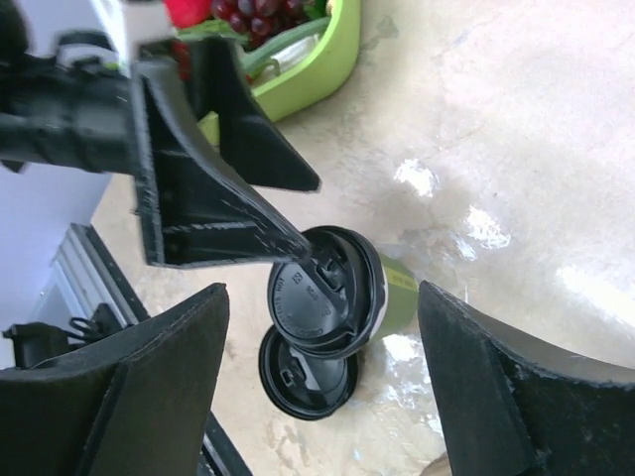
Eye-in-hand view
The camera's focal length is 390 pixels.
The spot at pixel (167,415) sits 3.6 inches from the camera.
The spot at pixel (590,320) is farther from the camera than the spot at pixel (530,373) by 7.9 inches.
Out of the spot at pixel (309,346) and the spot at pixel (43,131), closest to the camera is the spot at pixel (43,131).
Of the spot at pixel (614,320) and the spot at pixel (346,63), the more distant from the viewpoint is the spot at pixel (346,63).
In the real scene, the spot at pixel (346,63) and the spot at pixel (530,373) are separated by 14.8 inches, point to point.
